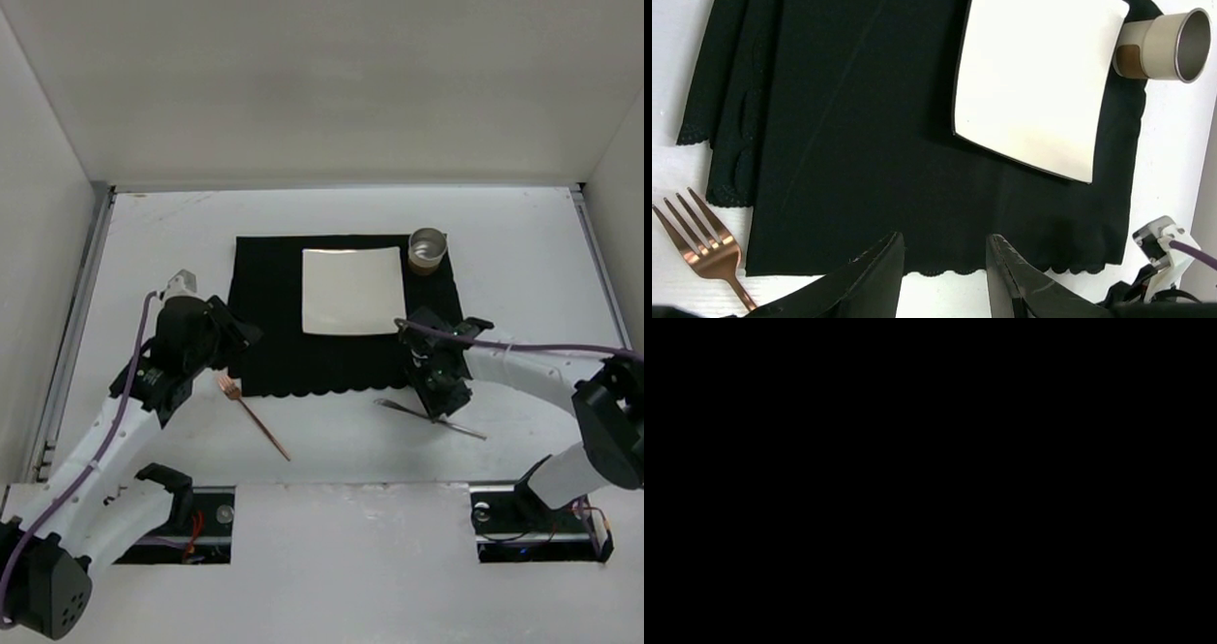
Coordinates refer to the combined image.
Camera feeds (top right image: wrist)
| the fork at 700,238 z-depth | 22 cm |
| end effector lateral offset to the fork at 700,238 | 15 cm to the left |
